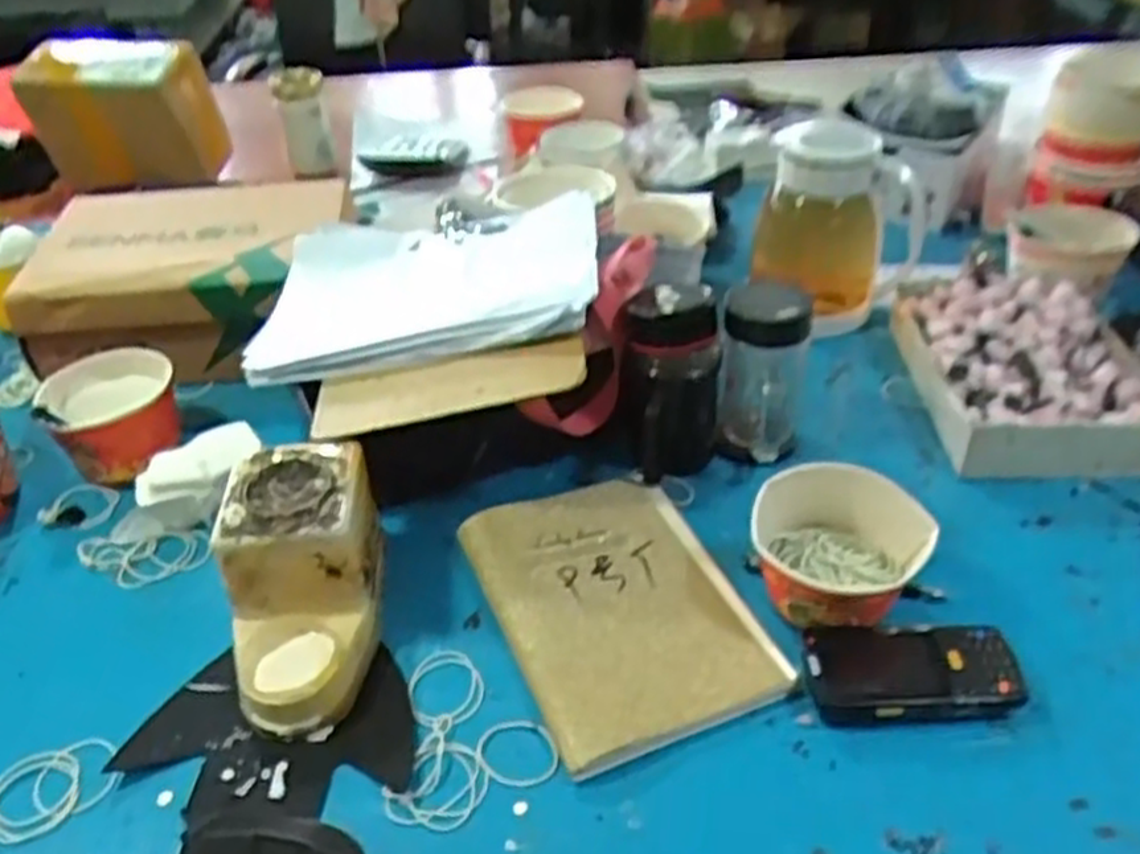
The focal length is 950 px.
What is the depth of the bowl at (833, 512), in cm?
69.6
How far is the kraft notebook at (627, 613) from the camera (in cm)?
72.6
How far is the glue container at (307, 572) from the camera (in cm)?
69.7
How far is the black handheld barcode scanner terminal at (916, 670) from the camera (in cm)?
65.8
